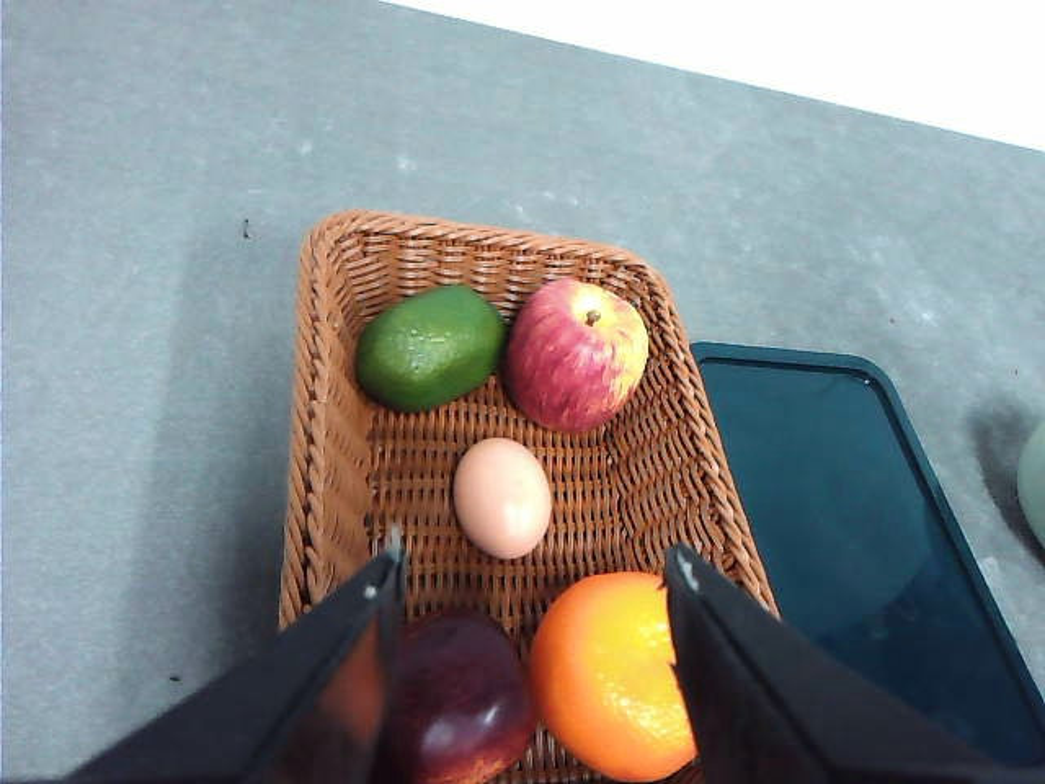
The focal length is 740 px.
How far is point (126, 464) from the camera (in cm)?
33.4
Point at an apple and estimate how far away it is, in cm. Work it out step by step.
Pixel: (575, 351)
Edges: (539, 425), (606, 291)
Apparent size = sqrt((606 - 539)^2 + (425 - 291)^2) = 150 px
Real size: about 7.7 cm
Distance = focal length * real size / apparent size = 740 * 7.7 / 150 = 38.0 cm
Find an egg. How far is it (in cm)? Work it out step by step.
Pixel: (502, 497)
Edges: (502, 438), (502, 559)
Apparent size = 559 - 438 = 121 px
Real size: about 5.6 cm
Distance = focal length * real size / apparent size = 740 * 5.6 / 121 = 34.2 cm
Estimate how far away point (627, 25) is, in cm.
67.3
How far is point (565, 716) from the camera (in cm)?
27.4
